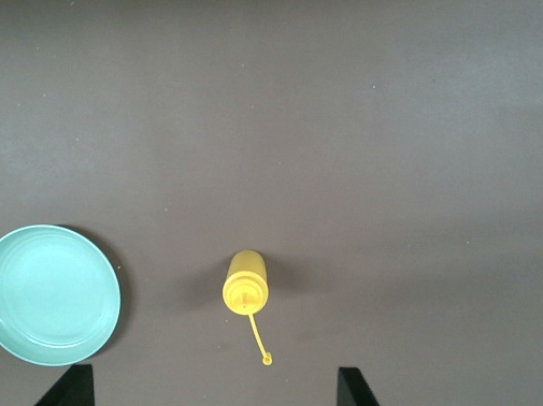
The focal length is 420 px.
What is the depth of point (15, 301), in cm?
58.1
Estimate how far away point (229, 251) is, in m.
0.57
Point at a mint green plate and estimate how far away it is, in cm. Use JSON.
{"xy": [46, 283], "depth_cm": 57.7}
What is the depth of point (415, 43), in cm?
53.0
